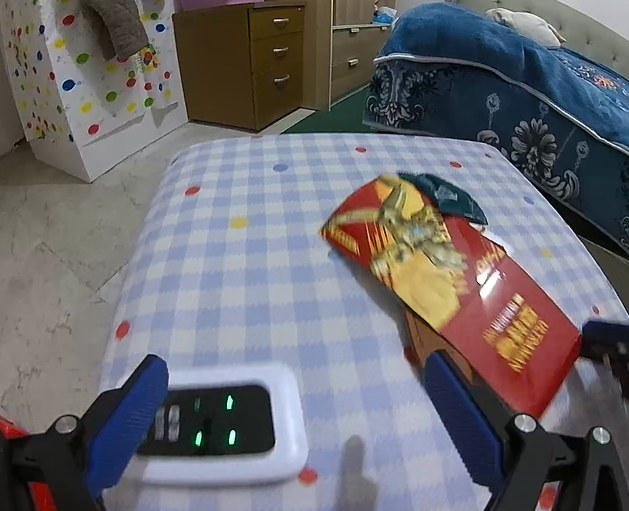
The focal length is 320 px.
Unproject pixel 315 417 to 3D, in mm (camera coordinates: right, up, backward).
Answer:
(1, -81, -147)

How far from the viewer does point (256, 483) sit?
12.0 cm

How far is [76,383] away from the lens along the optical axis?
53.0 cm

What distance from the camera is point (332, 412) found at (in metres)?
0.15

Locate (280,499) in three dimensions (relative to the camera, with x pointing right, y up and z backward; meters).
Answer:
(-0.014, -0.112, -0.115)

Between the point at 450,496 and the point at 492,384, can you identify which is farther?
the point at 492,384

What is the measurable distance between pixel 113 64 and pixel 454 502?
148.1cm

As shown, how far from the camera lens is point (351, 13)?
1.32 meters

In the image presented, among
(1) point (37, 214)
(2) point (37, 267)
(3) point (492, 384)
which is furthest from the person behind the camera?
(1) point (37, 214)

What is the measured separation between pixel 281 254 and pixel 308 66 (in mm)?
1487

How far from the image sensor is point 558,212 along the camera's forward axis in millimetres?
508

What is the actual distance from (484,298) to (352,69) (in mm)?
1766

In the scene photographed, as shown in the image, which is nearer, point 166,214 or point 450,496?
point 450,496

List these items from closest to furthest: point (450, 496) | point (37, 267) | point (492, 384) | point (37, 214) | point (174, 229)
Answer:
point (450, 496) → point (492, 384) → point (174, 229) → point (37, 267) → point (37, 214)

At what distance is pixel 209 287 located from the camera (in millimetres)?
204

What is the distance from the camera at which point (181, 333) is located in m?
0.18

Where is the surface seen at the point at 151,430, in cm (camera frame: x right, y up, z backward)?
(-7.5, -8.1, -11.8)

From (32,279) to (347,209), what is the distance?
1043 mm

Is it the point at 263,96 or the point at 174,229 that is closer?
the point at 174,229

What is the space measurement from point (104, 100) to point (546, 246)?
1.43 m

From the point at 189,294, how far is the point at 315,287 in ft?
0.27

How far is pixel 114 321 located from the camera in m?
0.19

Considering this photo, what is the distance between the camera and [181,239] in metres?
0.24
